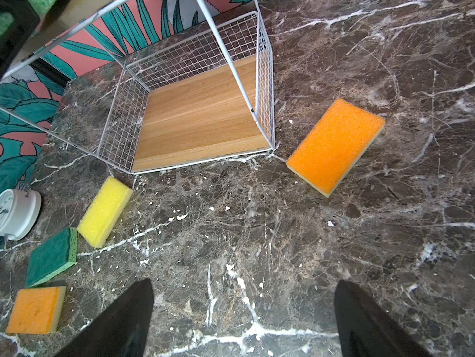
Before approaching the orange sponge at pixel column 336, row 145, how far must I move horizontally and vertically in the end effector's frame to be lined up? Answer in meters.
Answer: 0.129 m right, then 0.021 m down
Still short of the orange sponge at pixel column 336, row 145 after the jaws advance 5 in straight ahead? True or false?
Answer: true
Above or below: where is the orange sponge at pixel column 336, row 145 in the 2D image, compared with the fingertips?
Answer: above
